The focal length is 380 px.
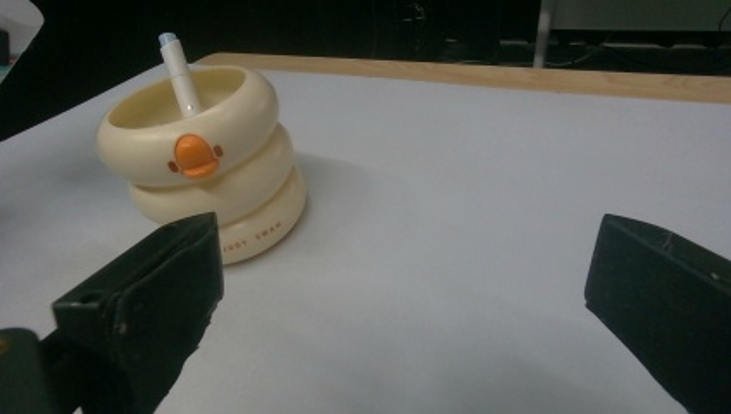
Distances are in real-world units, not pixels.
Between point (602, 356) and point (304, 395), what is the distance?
13.5cm

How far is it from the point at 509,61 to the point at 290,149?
1.78 m

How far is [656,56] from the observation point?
5.371 feet

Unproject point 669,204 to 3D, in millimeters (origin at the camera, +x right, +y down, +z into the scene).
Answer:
(182, -1, 222)

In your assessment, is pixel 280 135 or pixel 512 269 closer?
pixel 512 269

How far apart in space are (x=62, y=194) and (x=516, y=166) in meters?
0.40

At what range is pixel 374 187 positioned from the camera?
28.0cm

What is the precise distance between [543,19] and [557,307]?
5.187ft

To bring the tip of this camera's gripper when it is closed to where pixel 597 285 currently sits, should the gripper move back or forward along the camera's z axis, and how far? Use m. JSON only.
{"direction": "back", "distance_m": 0.032}

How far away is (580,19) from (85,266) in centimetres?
173.0

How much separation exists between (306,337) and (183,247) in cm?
14.1

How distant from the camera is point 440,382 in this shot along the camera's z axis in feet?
0.55

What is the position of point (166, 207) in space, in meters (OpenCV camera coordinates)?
(-0.109, 0.001, 0.204)

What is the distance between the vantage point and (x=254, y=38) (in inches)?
55.74

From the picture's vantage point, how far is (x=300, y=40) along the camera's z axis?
1.52m

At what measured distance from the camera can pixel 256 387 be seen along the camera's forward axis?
0.18 metres

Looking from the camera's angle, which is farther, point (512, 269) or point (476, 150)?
point (476, 150)

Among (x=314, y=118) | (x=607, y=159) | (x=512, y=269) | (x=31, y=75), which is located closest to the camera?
(x=512, y=269)

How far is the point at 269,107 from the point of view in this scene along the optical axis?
21.1 centimetres

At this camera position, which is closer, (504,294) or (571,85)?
(504,294)

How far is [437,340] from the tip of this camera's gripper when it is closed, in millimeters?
95

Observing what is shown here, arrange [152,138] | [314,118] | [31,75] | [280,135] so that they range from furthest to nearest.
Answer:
[31,75], [314,118], [280,135], [152,138]

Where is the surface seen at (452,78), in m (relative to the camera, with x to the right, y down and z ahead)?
(0.104, -0.152, 0.445)

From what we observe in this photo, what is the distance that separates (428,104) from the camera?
1.190 feet

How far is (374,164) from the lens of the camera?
0.30m

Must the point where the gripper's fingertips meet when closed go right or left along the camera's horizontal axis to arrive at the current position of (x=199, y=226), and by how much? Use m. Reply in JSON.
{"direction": "left", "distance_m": 0.042}

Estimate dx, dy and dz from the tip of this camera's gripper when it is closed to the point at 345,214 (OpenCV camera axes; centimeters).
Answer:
(-2.2, -0.1, 14.9)
